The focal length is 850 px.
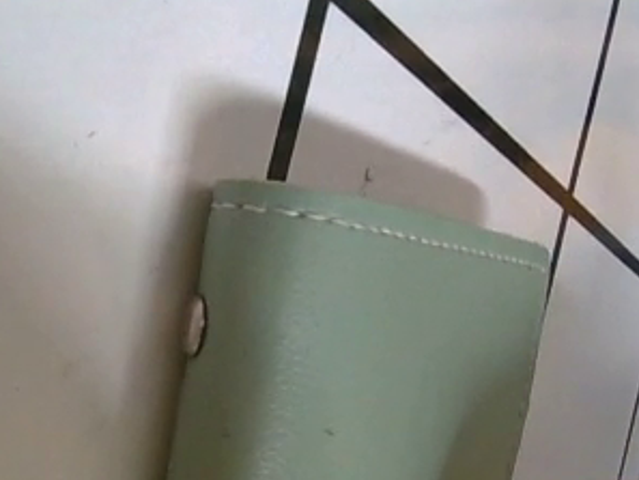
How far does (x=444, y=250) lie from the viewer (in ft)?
0.36

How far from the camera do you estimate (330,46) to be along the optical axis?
0.360ft

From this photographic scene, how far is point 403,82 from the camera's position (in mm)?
125

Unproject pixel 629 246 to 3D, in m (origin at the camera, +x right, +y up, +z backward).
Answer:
(0.080, -0.002, -0.230)

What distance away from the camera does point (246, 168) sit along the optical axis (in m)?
0.10

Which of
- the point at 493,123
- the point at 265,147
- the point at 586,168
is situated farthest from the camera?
the point at 586,168

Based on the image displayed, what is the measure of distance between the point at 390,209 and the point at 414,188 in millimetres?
34

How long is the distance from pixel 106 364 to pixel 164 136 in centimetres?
2.4

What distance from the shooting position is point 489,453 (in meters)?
0.13

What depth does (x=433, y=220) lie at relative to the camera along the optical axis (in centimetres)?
10.7

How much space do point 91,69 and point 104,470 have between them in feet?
0.13

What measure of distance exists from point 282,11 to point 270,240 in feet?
0.10

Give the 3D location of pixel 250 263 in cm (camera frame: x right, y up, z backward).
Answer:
(-0.7, -0.3, -8.8)

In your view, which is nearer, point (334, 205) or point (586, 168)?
point (334, 205)

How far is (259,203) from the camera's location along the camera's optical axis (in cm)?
8.9

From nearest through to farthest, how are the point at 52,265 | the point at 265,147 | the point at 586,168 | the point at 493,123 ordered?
the point at 52,265 < the point at 265,147 < the point at 493,123 < the point at 586,168

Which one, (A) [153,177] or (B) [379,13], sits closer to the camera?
(A) [153,177]

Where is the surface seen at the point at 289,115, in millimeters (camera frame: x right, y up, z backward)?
(-4, 15, -104)

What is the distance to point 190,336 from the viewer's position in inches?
3.57

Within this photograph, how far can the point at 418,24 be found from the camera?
4.99 inches

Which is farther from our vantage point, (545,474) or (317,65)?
(545,474)

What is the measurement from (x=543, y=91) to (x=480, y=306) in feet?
0.21
